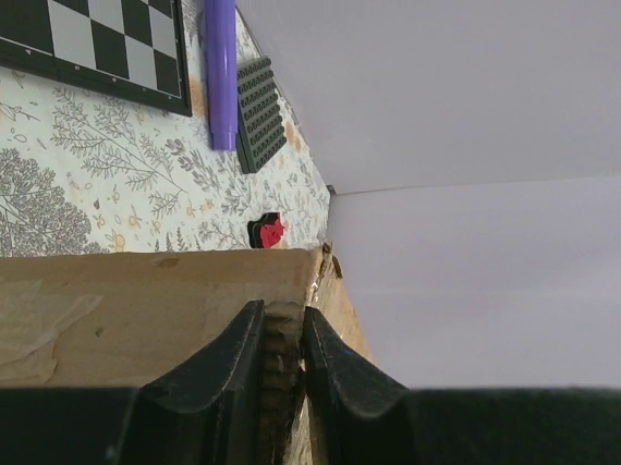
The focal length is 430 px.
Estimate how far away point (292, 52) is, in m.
0.662
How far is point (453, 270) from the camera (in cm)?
84.8
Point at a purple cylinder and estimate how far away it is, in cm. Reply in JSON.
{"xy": [220, 27], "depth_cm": 46.5}
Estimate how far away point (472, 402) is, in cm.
3.3
